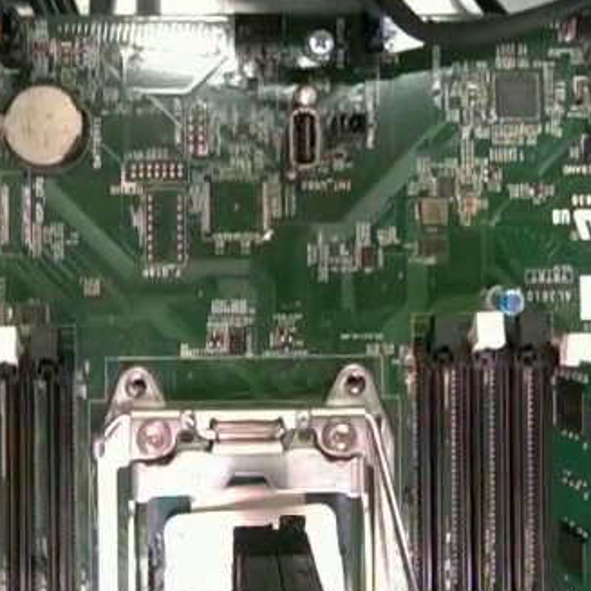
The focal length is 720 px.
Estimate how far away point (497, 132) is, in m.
0.19
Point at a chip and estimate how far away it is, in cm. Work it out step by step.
Pixel: (517, 87)
Edge pixels: (496, 95), (541, 95)
Span in pixels = 541 - 496 = 45 px
Actual span ≈ 1.2 cm
Depth = focal length × actual span / span in pixels = 720 × 1.2 / 45 = 19.2 cm
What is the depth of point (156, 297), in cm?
18.5
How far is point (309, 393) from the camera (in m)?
0.18
